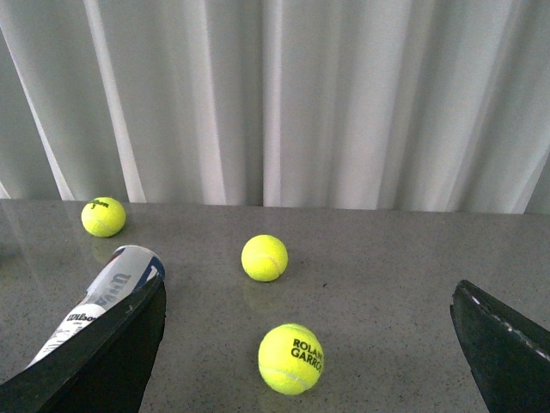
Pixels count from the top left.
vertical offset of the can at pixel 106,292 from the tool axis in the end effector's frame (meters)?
down by 0.190 m
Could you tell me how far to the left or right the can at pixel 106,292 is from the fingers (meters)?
left by 0.191 m
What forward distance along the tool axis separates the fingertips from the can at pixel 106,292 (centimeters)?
around 19.7 cm
